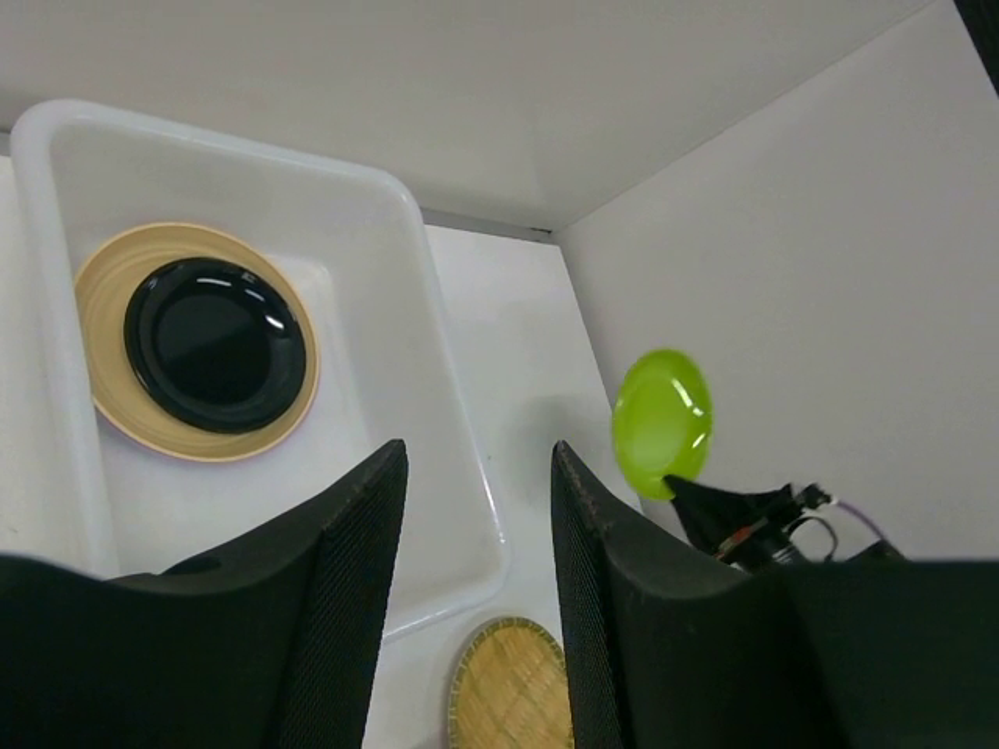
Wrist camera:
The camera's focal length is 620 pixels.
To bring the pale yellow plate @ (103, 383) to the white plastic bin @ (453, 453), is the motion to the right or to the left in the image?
Right.
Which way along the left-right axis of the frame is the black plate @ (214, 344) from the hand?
Left.
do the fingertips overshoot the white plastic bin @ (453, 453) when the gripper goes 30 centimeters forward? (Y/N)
Y.
